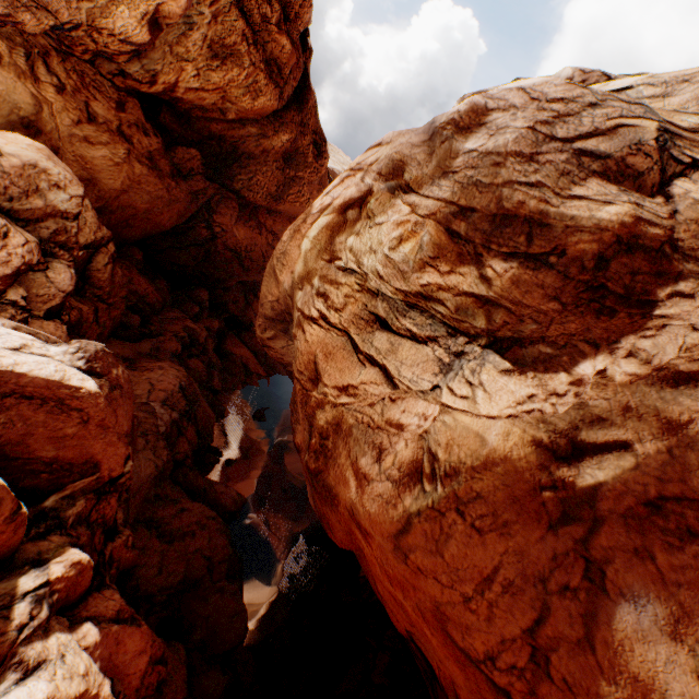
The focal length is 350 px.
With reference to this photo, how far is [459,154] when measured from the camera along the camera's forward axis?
13812 mm

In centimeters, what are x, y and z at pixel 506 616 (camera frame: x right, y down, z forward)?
(382, 651, 852)

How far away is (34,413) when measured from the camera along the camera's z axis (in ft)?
27.5

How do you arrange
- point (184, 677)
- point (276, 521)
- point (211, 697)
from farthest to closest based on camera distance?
point (276, 521) → point (211, 697) → point (184, 677)

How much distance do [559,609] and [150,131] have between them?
35.0 metres

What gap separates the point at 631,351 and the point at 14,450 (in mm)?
15459

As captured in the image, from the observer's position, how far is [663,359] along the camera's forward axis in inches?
339

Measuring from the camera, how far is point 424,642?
10211 mm

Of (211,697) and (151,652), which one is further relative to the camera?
(211,697)

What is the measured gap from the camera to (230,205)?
32156 mm

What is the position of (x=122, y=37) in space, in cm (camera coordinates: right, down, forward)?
(-1160, -1596, 1789)

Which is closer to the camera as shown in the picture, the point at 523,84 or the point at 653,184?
the point at 653,184

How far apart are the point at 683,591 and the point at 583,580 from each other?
71.2 inches

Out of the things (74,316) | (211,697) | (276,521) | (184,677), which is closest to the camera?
(184,677)

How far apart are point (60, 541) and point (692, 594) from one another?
14.4 meters

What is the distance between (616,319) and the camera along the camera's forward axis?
31.9 feet

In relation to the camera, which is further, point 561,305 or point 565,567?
point 561,305

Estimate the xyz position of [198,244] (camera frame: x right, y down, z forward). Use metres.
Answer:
(-14.27, -9.94, 32.97)

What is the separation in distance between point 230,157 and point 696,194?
1137 inches

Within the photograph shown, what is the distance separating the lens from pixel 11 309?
1644 cm

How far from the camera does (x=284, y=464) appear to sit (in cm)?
3278

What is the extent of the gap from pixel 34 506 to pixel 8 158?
15800 mm

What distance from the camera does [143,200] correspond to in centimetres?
2717
